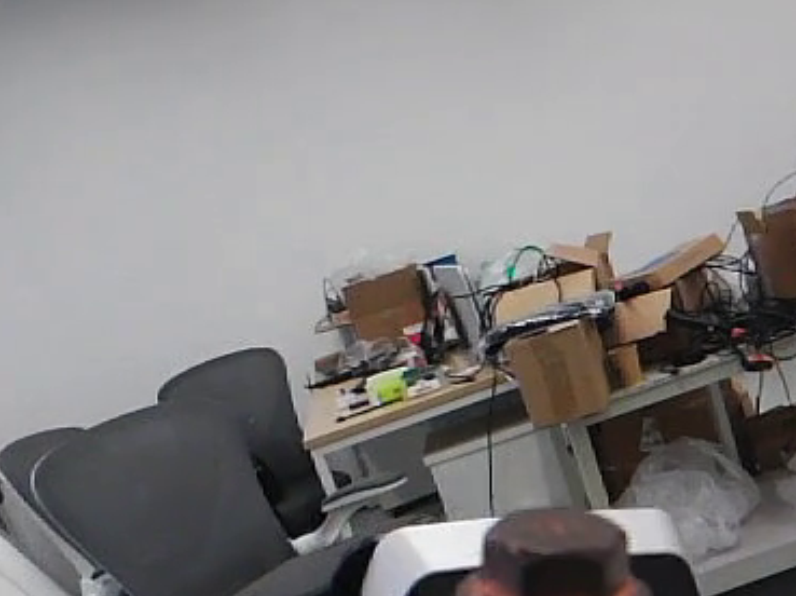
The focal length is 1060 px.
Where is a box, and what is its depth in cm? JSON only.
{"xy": [559, 366], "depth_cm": 215.3}
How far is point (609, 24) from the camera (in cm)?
383.6
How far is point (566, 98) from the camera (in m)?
3.85
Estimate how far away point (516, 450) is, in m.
2.66
